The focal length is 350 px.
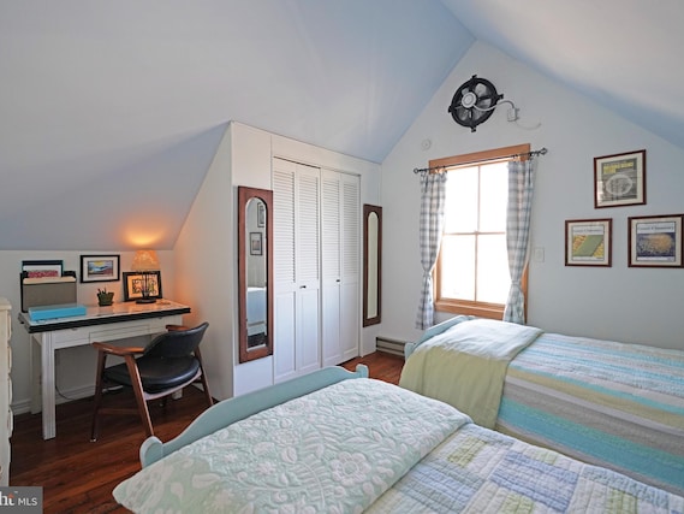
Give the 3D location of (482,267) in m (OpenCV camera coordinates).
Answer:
(1.45, 0.11, 3.63)

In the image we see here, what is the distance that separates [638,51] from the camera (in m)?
1.56

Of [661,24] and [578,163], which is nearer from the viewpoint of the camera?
[661,24]

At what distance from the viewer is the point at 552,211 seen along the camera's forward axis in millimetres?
3125

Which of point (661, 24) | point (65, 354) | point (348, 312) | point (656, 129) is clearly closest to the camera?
point (661, 24)

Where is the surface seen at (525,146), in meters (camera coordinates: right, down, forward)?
(1.68, -1.01, 3.22)

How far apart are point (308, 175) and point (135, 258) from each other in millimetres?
1772

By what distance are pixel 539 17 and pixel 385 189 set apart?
2.41 meters

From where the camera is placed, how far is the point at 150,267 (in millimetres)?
3332

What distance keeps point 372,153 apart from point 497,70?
4.72 ft

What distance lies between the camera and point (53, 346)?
2.45 metres

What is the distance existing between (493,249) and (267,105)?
2512 millimetres

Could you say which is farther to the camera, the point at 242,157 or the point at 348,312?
the point at 348,312

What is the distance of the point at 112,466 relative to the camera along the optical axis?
84.3 inches

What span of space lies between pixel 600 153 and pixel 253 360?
10.9 ft

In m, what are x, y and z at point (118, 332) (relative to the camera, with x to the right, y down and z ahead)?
(-1.73, 0.59, 2.74)

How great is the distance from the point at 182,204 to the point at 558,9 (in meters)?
2.96

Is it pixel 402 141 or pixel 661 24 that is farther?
pixel 402 141

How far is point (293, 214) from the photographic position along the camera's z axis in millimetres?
3270

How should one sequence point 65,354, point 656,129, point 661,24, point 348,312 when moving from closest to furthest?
point 661,24 → point 656,129 → point 65,354 → point 348,312

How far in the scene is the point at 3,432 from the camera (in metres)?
1.77

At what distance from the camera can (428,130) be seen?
3833 mm

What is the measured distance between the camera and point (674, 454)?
145cm
